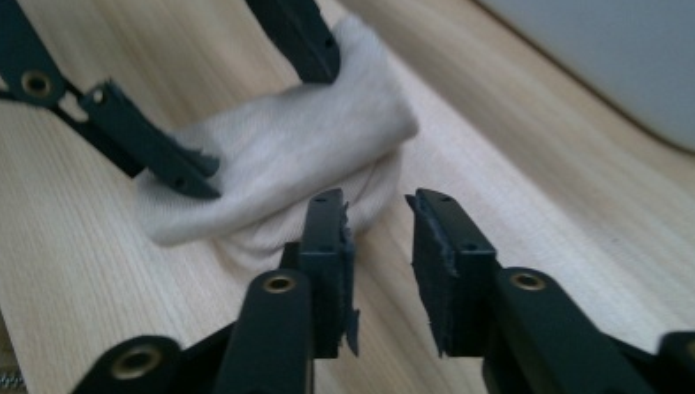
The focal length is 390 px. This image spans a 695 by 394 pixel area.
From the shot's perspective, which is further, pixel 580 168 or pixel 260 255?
pixel 580 168

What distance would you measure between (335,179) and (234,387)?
0.06 m

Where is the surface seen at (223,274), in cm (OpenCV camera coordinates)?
(-4.2, 2.7, 13.2)

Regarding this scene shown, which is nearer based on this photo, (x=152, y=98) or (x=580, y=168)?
(x=580, y=168)

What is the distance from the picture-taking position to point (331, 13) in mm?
175

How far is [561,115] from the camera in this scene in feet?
0.48

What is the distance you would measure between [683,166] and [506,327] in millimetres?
124

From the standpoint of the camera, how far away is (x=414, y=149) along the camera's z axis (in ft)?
0.48

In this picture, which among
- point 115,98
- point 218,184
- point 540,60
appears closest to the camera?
point 115,98

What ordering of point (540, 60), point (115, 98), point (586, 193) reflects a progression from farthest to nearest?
point (540, 60)
point (586, 193)
point (115, 98)

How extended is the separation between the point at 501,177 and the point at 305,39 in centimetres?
8.3

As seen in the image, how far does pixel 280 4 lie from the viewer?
106 millimetres

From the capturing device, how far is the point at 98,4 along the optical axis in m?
0.19

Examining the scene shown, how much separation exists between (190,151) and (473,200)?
9.4cm

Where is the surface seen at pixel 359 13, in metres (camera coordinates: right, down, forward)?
(0.006, -0.084, 0.173)

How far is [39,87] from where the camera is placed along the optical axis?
85 mm

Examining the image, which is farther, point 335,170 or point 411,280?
point 411,280

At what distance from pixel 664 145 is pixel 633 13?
0.05m

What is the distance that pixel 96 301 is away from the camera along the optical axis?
131 millimetres

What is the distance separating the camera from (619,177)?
0.445 ft

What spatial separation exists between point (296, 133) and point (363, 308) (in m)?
0.06

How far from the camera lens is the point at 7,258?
5.50 inches

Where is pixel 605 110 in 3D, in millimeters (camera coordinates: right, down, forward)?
(99, -33, 146)
